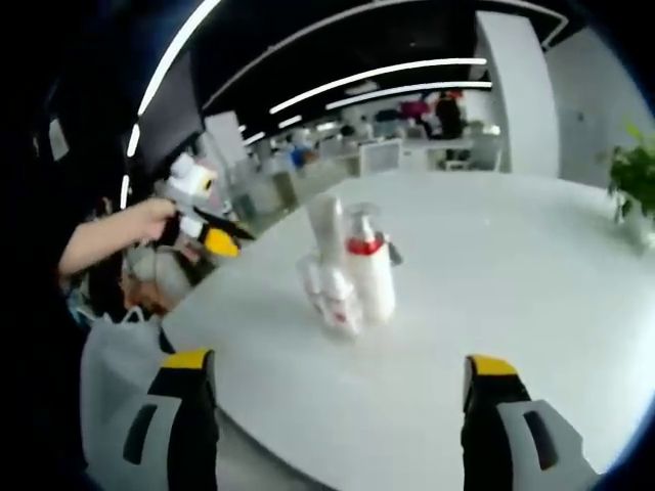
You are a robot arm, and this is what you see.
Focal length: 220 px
Is pixel (256, 186) at a shallower depth than pixel (191, 373)? Reply YES or NO.
NO.
Compare the depth of pixel (477, 162) and pixel (457, 389). Which is farther? Reply in plain English.
Between pixel (477, 162) and pixel (457, 389), the more distant from the lens is pixel (477, 162).
I'd like the distance from the camera to pixel (335, 234). Reply in plain English.
In this image, the depth of pixel (335, 234) is roughly 25.7 centimetres.
Need depth of pixel (379, 304) from the camera. Reply in plain English.
Relative to the camera, pixel (379, 304) sits at a depth of 27.6 centimetres.
camera to pixel (174, 215) distance pls
Reply in plain English.
Pixel (174, 215) has a depth from the camera of 26.2 centimetres.
Find the distance between pixel (457, 389) and pixel (379, 304). Reply in plain English.
The distance of pixel (457, 389) from pixel (379, 304) is about 15.0 centimetres.
